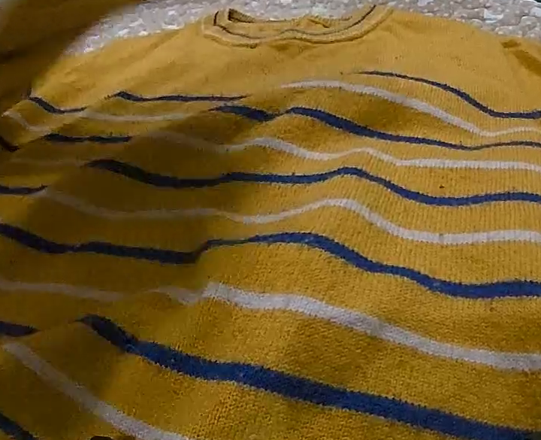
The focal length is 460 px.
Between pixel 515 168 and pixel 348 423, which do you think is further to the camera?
pixel 515 168

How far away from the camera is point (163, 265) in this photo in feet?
0.484

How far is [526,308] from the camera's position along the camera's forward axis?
0.358 ft

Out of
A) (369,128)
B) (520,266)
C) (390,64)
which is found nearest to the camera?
(520,266)

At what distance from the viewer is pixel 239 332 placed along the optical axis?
4.58 inches

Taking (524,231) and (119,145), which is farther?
(119,145)

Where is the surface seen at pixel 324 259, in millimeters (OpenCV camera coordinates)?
(15, 11, 130)

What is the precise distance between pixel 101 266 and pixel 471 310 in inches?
4.68

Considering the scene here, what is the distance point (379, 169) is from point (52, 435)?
13.7cm

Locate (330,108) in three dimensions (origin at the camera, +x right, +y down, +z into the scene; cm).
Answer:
(2.5, -4.9, 19.6)

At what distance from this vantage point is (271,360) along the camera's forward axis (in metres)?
0.109

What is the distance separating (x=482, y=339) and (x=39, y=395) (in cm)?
11.7

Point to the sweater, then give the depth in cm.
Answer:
(328, 314), 11.6 cm

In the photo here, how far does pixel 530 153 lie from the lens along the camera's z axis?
161 millimetres

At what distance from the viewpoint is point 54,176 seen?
0.210 meters

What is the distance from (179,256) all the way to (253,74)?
15.0cm

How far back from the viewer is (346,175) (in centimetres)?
16.1

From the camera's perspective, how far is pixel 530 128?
0.181 m
